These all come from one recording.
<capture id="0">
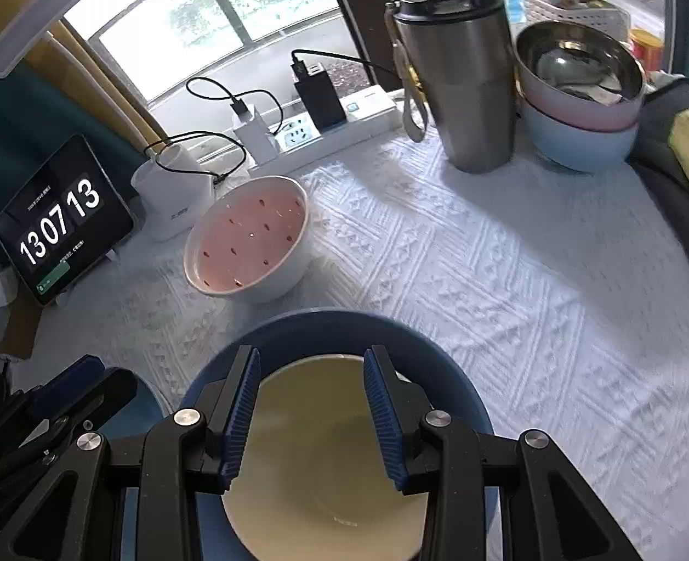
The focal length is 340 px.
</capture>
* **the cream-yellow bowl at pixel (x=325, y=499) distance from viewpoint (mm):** 175
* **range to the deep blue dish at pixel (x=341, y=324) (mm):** 166
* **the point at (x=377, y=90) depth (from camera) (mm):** 362
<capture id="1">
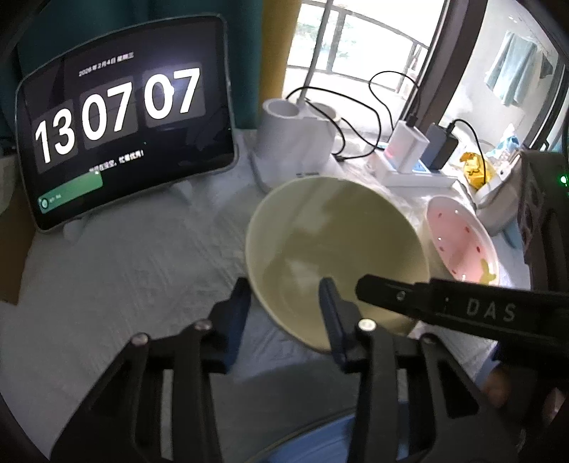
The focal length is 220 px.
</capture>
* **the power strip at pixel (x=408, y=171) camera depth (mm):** 250
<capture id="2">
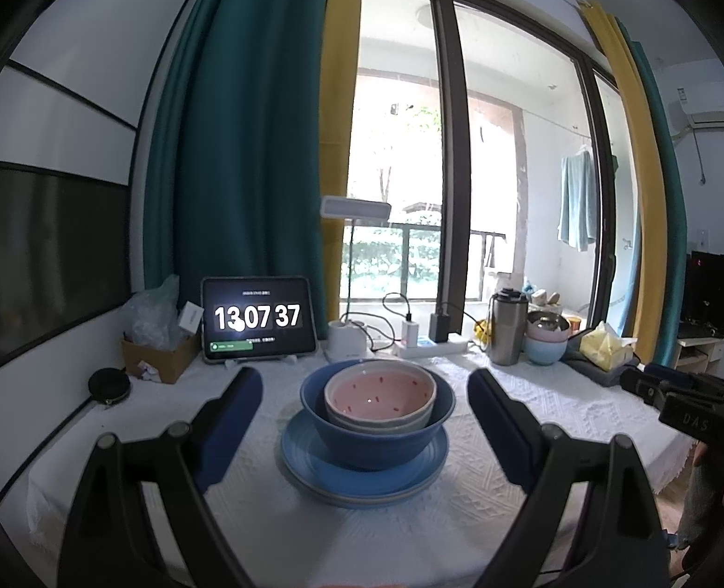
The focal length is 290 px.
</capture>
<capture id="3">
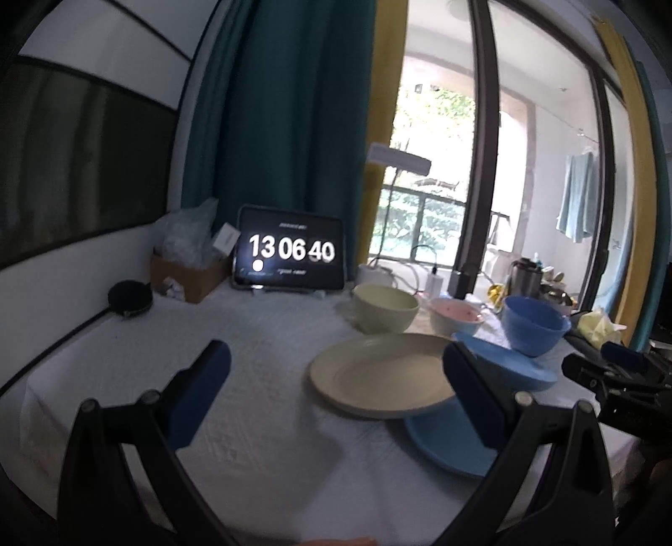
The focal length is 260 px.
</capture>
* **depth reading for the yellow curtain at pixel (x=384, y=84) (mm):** 485
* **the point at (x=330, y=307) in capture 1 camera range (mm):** 93
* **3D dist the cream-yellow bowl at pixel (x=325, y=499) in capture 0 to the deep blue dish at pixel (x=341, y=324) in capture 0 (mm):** 113
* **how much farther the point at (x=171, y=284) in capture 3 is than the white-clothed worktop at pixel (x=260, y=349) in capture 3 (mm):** 58
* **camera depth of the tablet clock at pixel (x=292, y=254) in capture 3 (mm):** 545
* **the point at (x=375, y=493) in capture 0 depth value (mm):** 171
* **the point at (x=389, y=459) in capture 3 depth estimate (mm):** 187
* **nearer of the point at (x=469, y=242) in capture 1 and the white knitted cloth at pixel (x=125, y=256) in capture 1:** white knitted cloth at pixel (x=125, y=256) in capture 1
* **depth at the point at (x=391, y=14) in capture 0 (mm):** 191
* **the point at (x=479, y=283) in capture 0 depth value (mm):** 233
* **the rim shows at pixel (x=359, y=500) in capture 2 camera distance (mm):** 208
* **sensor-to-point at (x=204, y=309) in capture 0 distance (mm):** 305
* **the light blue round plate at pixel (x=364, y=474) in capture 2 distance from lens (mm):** 261
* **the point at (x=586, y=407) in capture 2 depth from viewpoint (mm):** 362
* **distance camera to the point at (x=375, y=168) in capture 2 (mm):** 1952
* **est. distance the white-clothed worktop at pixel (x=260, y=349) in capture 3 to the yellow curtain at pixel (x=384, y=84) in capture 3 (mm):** 610
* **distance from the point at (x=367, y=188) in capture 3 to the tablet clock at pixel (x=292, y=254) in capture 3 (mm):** 232
